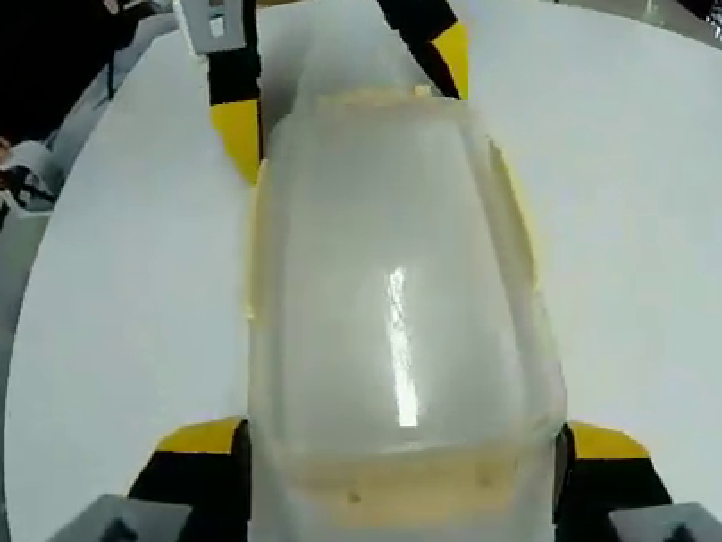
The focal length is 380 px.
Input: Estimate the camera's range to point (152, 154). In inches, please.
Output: 7.9 in.
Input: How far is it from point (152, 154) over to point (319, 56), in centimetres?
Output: Close to 13.0 cm.
